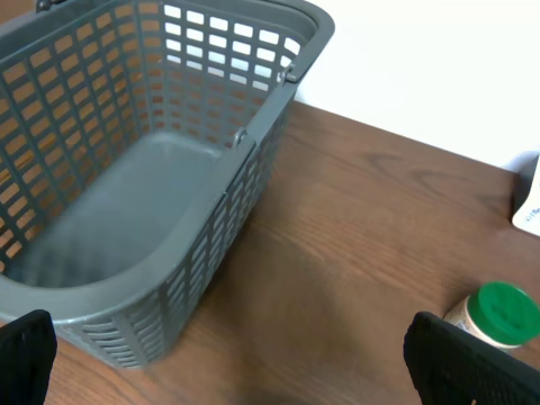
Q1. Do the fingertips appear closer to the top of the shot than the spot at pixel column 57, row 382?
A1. Yes.

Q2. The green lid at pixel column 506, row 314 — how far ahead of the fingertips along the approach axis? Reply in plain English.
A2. Along the gripper's pointing direction, the green lid at pixel column 506, row 314 lies ahead of the fingertips by 0.227 meters.

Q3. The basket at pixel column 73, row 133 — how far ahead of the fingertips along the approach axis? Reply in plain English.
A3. Along the gripper's pointing direction, the basket at pixel column 73, row 133 lies ahead of the fingertips by 0.395 meters.

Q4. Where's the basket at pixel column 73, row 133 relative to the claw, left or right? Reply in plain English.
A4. In the photo, the basket at pixel column 73, row 133 is found to the left of the gripper.

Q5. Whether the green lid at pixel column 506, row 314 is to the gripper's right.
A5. yes

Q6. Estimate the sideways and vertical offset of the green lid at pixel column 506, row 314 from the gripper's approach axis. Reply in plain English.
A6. To line the gripper up with the green lid at pixel column 506, row 314 in its own frame, it should move 0.300 meters right and 0.208 meters down.

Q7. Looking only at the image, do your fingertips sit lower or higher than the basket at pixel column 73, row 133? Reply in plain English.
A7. In the image, the fingertips appear lower than the basket at pixel column 73, row 133.

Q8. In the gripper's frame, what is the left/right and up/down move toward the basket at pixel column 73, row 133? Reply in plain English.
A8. The in-plane displacement from the gripper axis to the basket at pixel column 73, row 133 amounts to 0.202 meters left and 0.055 meters down.

